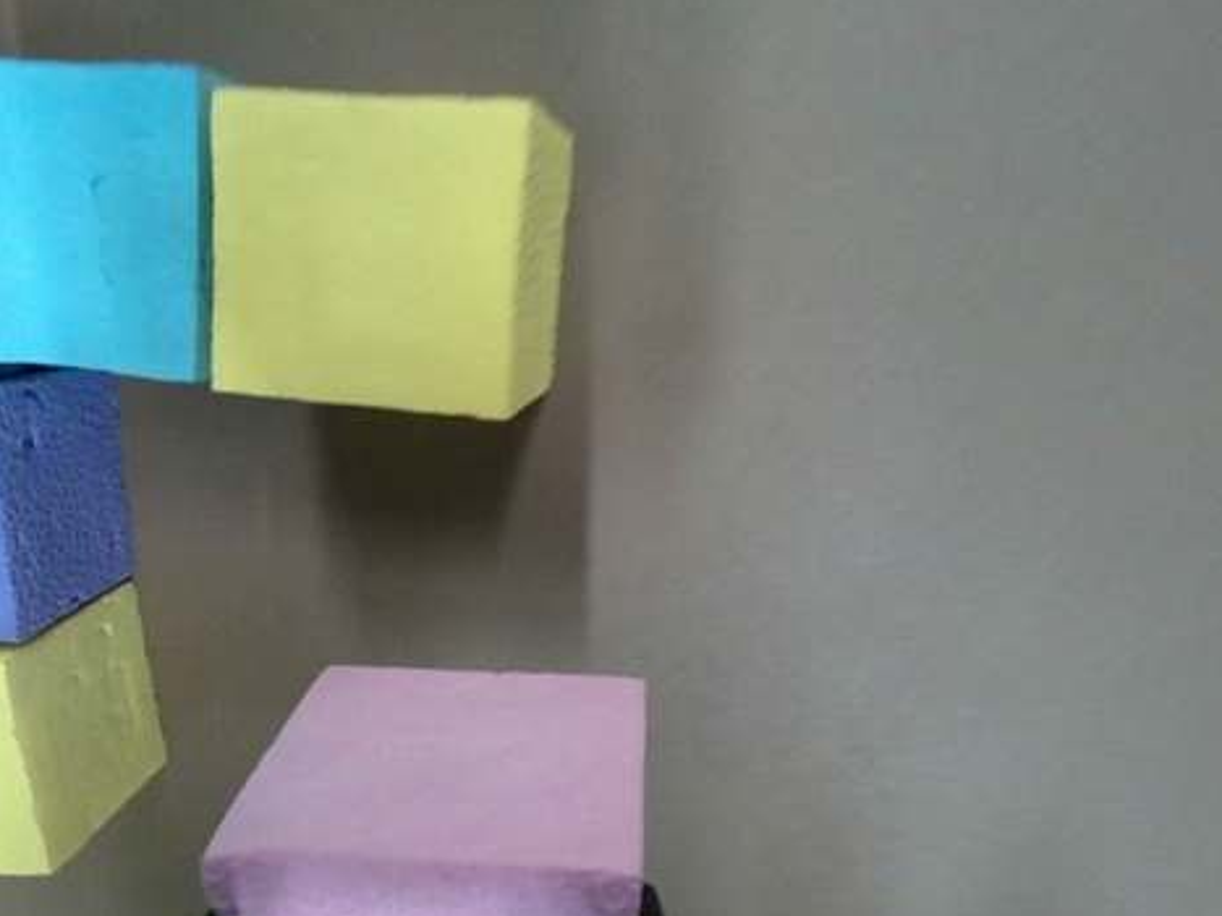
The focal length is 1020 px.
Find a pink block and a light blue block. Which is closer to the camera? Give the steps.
Pink block: pixel (443, 781), depth ≈ 15.0 cm
Light blue block: pixel (69, 205), depth ≈ 20.5 cm
Comparison: 15.0 < 20.5
Answer: pink block
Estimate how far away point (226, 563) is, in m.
0.287
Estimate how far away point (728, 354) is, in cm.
24.8
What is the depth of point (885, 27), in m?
0.223
